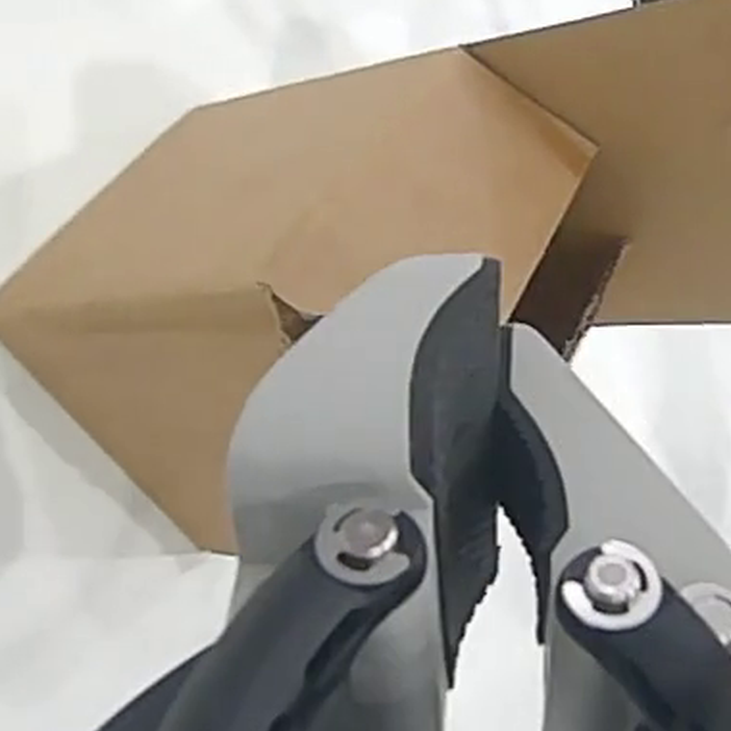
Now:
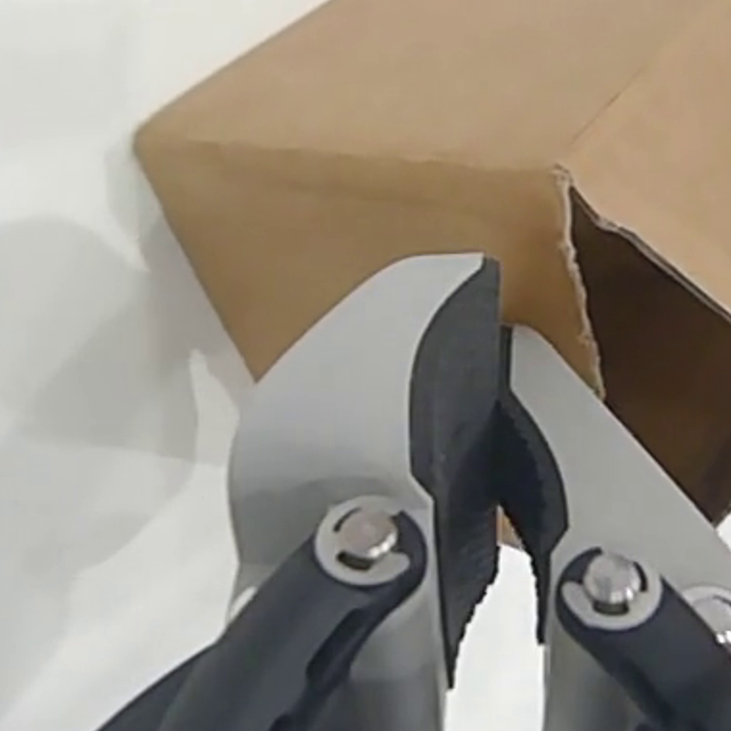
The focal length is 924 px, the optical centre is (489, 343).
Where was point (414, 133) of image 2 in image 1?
[172, 271]
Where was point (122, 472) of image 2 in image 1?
[29, 577]
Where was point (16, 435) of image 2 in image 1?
out of view
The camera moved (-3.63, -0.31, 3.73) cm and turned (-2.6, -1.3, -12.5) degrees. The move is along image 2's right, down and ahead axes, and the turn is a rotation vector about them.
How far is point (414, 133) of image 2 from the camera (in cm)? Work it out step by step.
In image 1: (172, 271)
Lens distortion: small
Corrected for the turn = (172, 271) rotated by (2.6, 1.3, 12.5) degrees = (221, 165)
Shift in x = 221 - 414 = -193 px
Pixels from centre = 221 - 489 = -268 px
Depth = (focal length * move right - pixels from centre * move ahead) / shift = (924 * (-3.63) - (-268) * 3.73) / (-193) = (-3354.12 - (-999.64)) / (-193) = -2354.48 / (-193) = 12.2 cm
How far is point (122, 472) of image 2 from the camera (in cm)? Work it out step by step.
In image 1: (29, 577)
Lens distortion: too large to triangulate
Estimated depth ~ 15.4 cm
